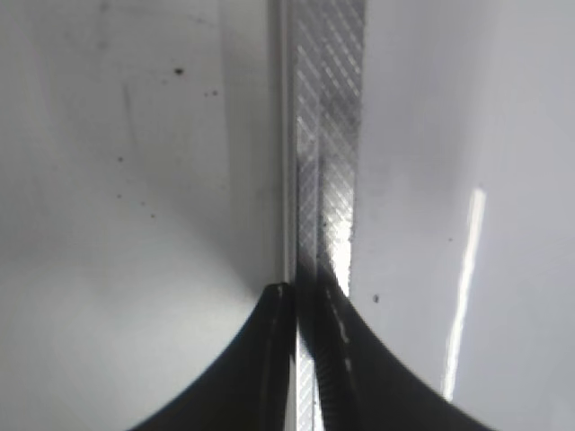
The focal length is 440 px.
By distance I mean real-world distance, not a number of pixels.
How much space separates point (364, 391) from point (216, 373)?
25 millimetres

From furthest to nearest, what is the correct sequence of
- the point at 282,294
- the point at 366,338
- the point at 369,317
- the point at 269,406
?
1. the point at 369,317
2. the point at 282,294
3. the point at 366,338
4. the point at 269,406

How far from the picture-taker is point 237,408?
0.066 meters

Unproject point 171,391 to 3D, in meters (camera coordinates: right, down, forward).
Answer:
(-0.035, 0.057, 0.133)

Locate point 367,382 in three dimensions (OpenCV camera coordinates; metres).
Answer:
(0.013, 0.030, 0.074)

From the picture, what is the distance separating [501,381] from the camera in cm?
15.8

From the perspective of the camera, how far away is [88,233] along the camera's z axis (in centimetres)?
11.1

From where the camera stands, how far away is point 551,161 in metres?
0.127

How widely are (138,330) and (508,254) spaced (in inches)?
4.39

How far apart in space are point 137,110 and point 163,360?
0.237 ft

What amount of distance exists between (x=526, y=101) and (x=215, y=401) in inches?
4.18

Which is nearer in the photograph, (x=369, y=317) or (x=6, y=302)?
(x=6, y=302)

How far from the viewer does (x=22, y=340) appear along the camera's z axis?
118 mm

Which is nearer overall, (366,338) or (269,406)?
(269,406)

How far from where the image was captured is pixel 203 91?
103 mm

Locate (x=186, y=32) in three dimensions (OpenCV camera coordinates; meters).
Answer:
(-0.022, -0.037, 0.098)

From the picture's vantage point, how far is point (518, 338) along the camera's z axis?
151 mm

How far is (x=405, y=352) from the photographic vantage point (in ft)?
0.470

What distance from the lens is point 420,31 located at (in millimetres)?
106

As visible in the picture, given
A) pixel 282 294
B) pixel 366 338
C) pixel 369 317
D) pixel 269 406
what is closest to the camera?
pixel 269 406

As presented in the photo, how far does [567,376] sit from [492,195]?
88mm

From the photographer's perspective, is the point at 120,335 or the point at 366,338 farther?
the point at 120,335
